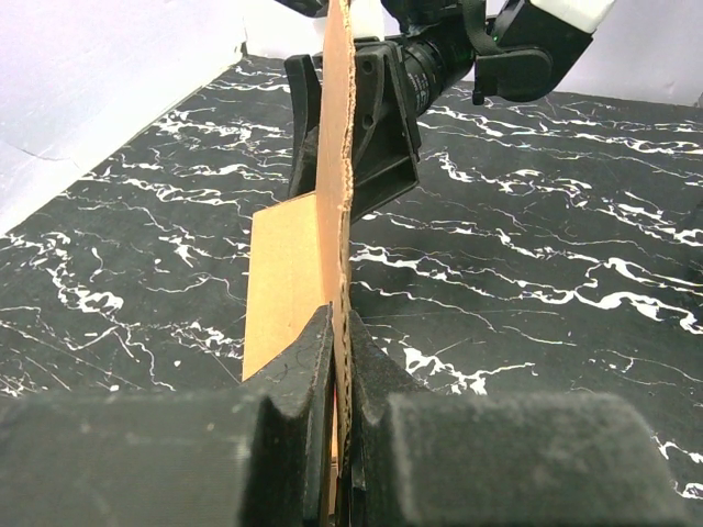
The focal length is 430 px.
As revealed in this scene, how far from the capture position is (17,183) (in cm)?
48.8

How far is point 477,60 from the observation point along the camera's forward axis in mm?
316

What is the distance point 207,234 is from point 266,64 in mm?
432

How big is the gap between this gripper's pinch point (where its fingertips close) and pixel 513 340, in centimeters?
23.1

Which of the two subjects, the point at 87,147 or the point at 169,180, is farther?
the point at 87,147

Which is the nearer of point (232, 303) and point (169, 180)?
point (232, 303)

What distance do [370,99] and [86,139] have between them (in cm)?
45.2

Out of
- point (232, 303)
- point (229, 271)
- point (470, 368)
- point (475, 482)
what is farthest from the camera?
point (229, 271)

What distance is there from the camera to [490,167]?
0.491 meters

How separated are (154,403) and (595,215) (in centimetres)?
47.7

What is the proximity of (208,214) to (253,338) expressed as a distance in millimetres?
261

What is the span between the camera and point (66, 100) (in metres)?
0.525

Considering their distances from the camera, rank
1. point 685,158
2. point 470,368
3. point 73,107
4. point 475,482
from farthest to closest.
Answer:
point 73,107, point 685,158, point 470,368, point 475,482

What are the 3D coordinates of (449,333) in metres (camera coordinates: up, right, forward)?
(-0.053, 0.084, 0.342)

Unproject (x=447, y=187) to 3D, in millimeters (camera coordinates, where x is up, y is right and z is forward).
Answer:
(86, 114, 470)

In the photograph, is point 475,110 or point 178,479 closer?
point 178,479

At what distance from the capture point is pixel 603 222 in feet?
1.370

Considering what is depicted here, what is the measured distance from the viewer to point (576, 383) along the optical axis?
0.305 metres

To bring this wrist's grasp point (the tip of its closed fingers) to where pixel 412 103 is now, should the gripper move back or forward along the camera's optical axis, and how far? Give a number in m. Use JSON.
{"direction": "forward", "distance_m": 0.159}

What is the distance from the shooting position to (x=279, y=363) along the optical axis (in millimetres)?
94

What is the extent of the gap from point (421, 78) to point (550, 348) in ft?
0.744

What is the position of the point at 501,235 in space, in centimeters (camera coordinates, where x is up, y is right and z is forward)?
(3.0, 15.2, 41.3)

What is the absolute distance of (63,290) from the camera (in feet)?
1.317

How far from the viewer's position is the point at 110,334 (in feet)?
1.189

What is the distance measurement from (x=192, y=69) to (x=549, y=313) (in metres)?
0.655

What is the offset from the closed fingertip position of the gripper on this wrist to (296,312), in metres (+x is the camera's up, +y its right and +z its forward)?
(-0.007, -0.025, 0.090)

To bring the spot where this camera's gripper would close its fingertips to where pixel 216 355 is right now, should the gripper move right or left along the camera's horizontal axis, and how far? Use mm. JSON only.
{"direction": "left", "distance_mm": 99}
